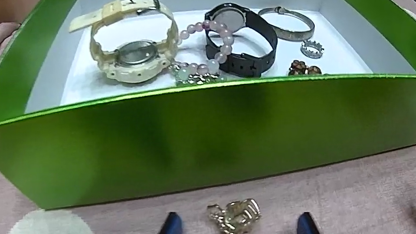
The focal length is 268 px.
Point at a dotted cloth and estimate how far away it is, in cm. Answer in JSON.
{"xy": [281, 187], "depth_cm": 15.0}
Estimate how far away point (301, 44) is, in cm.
23.8
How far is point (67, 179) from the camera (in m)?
0.104
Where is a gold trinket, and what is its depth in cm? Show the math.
Position in the image: (235, 217)
Opposite edges: (217, 227), (254, 199)
Apparent span = √((254 − 217)² + (227 − 199)²) = 46 px
True span ≈ 2.3 cm
Distance from the camera = focal length × true span ÷ apparent span = 268 × 2.3 ÷ 46 = 13.4 cm
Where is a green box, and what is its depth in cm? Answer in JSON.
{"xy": [195, 130], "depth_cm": 10.0}
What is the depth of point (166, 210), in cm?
13.5
